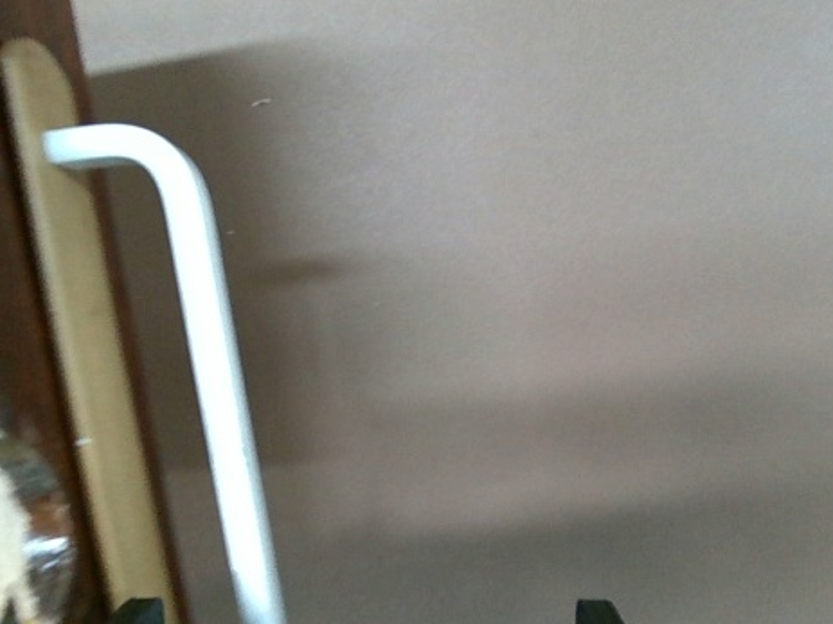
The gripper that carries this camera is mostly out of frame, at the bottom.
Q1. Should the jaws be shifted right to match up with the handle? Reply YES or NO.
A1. NO

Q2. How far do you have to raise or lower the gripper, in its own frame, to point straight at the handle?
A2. up 10.9 centimeters

